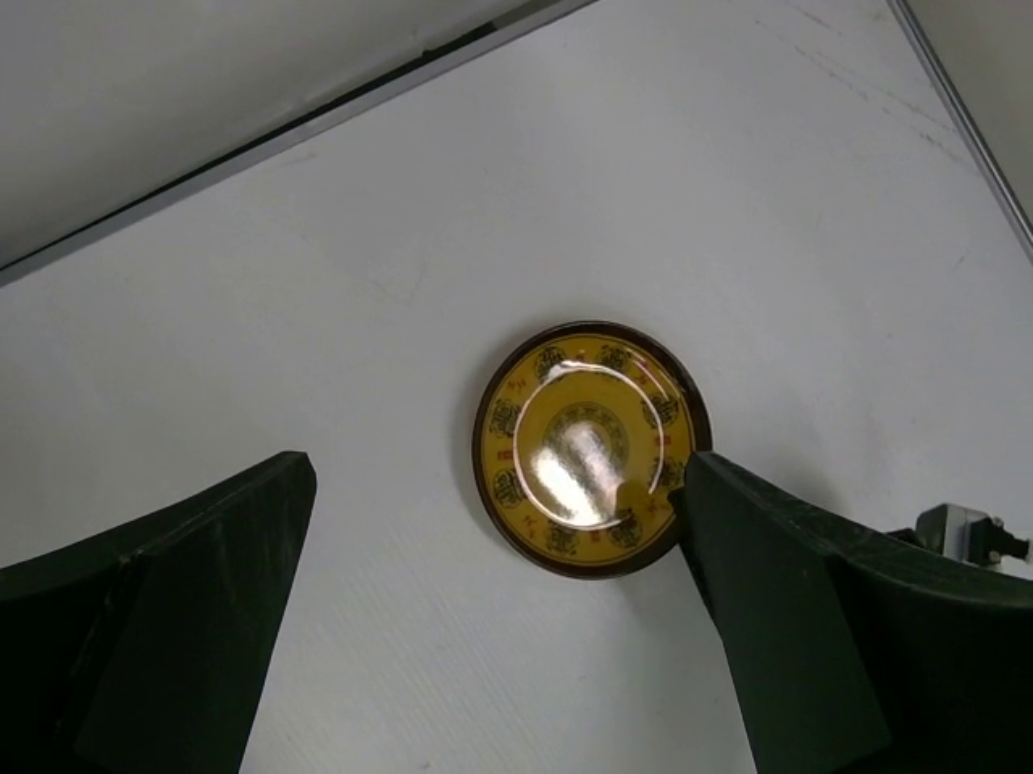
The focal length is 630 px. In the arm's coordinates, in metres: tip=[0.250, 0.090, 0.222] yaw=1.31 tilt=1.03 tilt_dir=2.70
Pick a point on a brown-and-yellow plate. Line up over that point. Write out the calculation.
Brown-and-yellow plate: pixel (589, 426)
Going straight down, the gripper lands at: (402, 469)
Error right in the image ≈ 0.110 m
Error up in the image ≈ 0.025 m
Image right, in the arm's axes = (cos(yaw), sin(yaw)) = (cos(1.31), sin(1.31)) = (0.258, 0.966)
Image up, in the arm's axes = (-sin(yaw), cos(yaw)) = (-0.966, 0.258)
Move = error right × image right + error up × image up = 0.110 × (0.258, 0.966) + 0.025 × (-0.966, 0.258) = (0.004, 0.113) m
Goal = tip + move = (0.250, 0.090) + (0.004, 0.113) = (0.254, 0.203) m
Distance to move = √(0.004² + 0.113²) = 0.113 m
Lined up to begin with (within 0.02 m)? 0.113 ≥ 0.02, so no
